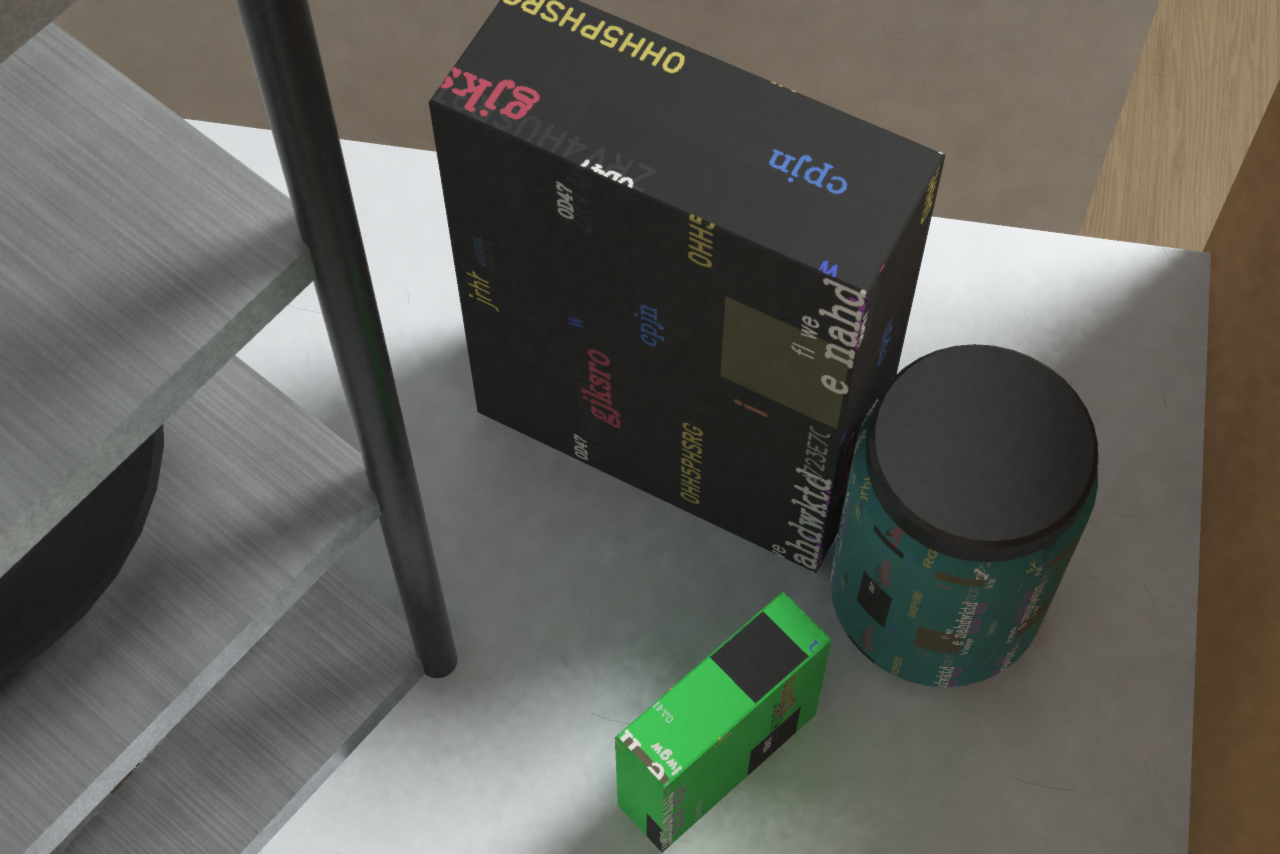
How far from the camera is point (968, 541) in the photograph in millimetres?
679

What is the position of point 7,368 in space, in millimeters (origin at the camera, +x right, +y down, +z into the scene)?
(-155, -14, 507)

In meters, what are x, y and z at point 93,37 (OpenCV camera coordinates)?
(-0.393, -0.280, 1.487)

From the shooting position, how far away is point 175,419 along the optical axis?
665 mm

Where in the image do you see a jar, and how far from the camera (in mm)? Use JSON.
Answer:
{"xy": [962, 513], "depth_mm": 682}

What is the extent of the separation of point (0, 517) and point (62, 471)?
0.059 feet

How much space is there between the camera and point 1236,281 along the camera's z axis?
81.9 centimetres

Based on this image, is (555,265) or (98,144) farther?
(555,265)

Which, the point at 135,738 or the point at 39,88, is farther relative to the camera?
the point at 135,738

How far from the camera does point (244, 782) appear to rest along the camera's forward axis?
76.0 cm

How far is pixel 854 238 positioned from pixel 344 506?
18.0cm

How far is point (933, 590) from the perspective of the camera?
709 millimetres

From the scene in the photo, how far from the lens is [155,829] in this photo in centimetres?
75.2

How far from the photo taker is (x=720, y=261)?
2.134 ft

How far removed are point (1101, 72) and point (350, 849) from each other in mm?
806

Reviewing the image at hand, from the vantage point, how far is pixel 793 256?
63.0cm

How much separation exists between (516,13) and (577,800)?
292mm

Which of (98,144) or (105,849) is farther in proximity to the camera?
(105,849)
